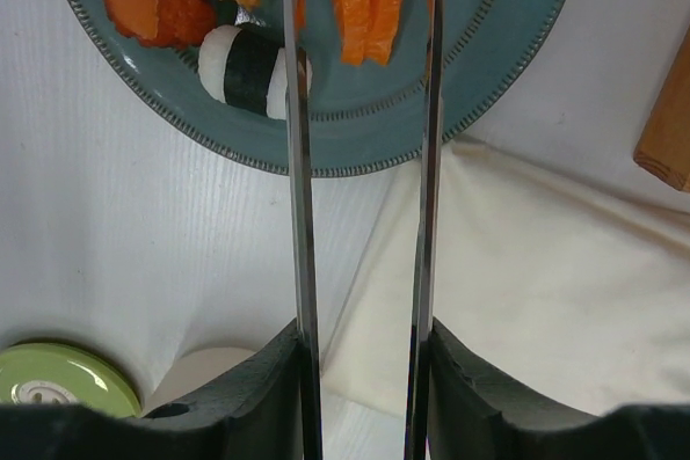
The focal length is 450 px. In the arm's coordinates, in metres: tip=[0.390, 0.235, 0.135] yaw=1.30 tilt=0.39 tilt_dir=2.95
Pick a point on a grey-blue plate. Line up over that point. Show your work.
Grey-blue plate: at (367, 107)
Going straight down, the gripper lands at: (373, 197)
Error right in the picture ≈ -0.003 m
Error up in the picture ≈ 0.050 m
Picture right, in the arm's axes = (cos(yaw), sin(yaw)) = (cos(1.30), sin(1.30)) = (0.267, 0.964)
Picture up, in the arm's axes = (-sin(yaw), cos(yaw)) = (-0.964, 0.267)
Move = error right * picture right + error up * picture up = -0.003 * (0.267, 0.964) + 0.050 * (-0.964, 0.267) = (-0.049, 0.010) m
Goal = tip + move = (0.390, 0.235) + (-0.049, 0.010) = (0.341, 0.245) m
Distance to move = sqrt((-0.049)^2 + 0.010^2) = 0.050 m
Already lined up (within 0.02 m)? 0.050 >= 0.02, so no
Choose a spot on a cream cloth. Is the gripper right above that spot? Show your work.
Cream cloth: at (596, 297)
Going straight down, the gripper lands at: (373, 197)
Error right in the picture ≈ 0.130 m
Error up in the picture ≈ -0.052 m
Picture right, in the arm's axes = (cos(yaw), sin(yaw)) = (cos(1.30), sin(1.30)) = (0.267, 0.964)
Picture up, in the arm's axes = (-sin(yaw), cos(yaw)) = (-0.964, 0.267)
Move = error right * picture right + error up * picture up = 0.130 * (0.267, 0.964) + (-0.052) * (-0.964, 0.267) = (0.085, 0.111) m
Goal = tip + move = (0.390, 0.235) + (0.085, 0.111) = (0.475, 0.346) m
Distance to move = sqrt(0.085^2 + 0.111^2) = 0.140 m
Lined up (within 0.02 m)? 0.140 >= 0.02, so no
